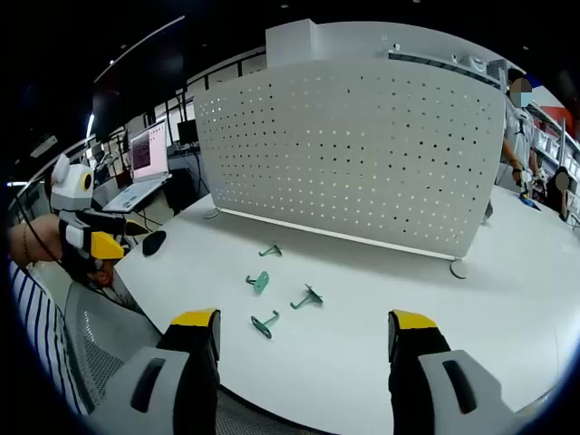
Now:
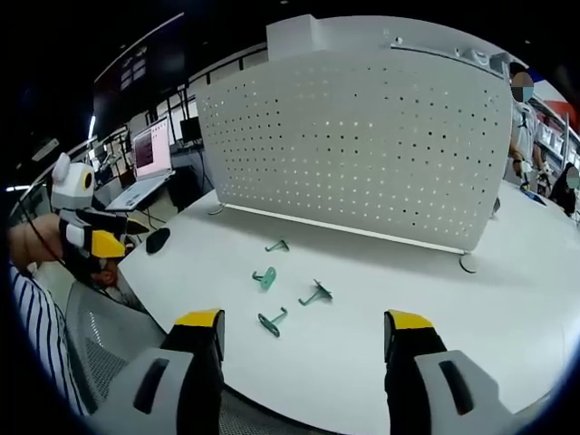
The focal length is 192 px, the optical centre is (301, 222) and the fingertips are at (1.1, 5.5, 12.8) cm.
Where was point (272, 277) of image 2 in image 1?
[265, 281]
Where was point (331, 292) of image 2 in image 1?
[321, 296]
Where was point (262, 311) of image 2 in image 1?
[255, 313]
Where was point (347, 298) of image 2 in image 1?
[339, 303]
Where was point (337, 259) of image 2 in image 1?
[328, 265]
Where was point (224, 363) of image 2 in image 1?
[219, 363]
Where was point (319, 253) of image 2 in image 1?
[311, 258]
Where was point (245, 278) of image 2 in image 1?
[238, 282]
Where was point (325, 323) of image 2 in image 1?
[317, 326]
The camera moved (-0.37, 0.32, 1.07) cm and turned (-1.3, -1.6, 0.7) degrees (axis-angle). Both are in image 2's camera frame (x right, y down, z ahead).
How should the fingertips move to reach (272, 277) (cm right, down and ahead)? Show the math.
Same point in image 1: (265, 281)
Lens distortion: small
Corrected for the turn = (265, 281) rotated by (1.3, 1.6, -0.7) degrees = (271, 276)
Disparity in x = 271 - 272 = -1 px, too small to triangulate
Depth by eye ~ 31.9 cm
Right of the camera ~ -4.9 cm
Down from the camera ~ 9.5 cm
Offset = (right, down, depth) - fingertips = (-4.9, 9.5, 31.9) - (1.1, 5.5, 12.8) = (-6.0, 4.0, 19.1) cm
Between the fingers? no
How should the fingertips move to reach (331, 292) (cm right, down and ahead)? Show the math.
Same point in image 1: (321, 296)
Lens distortion: small
Corrected for the turn = (321, 296) rotated by (1.3, 1.6, -0.7) degrees = (327, 291)
Disparity in x = 327 - 331 = -4 px, too small to triangulate
Depth by eye ~ 27.5 cm
Right of the camera ~ 4.5 cm
Down from the camera ~ 10.6 cm
Offset = (right, down, depth) - fingertips = (4.5, 10.6, 27.5) - (1.1, 5.5, 12.8) = (3.4, 5.1, 14.7) cm
Between the fingers? no
